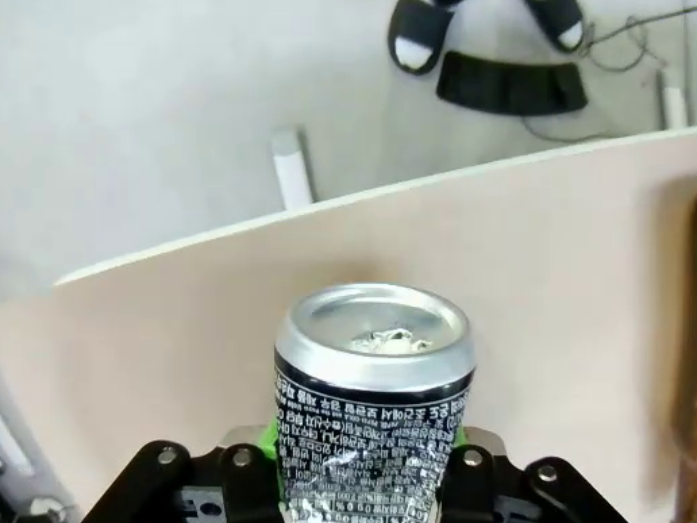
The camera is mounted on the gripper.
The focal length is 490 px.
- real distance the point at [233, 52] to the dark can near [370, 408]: 37.8 inches
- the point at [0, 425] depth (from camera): 42.7 inches
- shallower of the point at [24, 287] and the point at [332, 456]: The point at [332, 456]
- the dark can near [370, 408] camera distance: 3.9 inches
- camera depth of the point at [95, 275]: 6.1 inches
